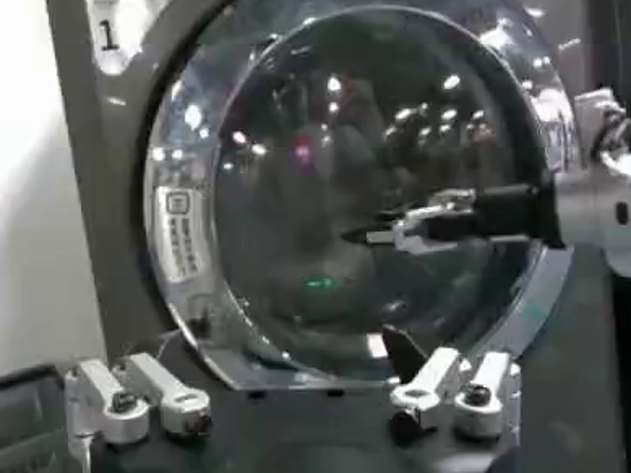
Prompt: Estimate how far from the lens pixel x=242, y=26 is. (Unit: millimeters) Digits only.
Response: 562

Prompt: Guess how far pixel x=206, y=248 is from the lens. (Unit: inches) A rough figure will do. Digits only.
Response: 23

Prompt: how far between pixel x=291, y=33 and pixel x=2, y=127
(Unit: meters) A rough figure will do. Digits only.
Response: 0.98

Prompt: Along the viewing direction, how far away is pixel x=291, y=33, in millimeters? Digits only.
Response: 580

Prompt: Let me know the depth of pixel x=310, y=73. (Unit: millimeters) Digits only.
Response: 627

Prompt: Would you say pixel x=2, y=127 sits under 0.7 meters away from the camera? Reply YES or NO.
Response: NO

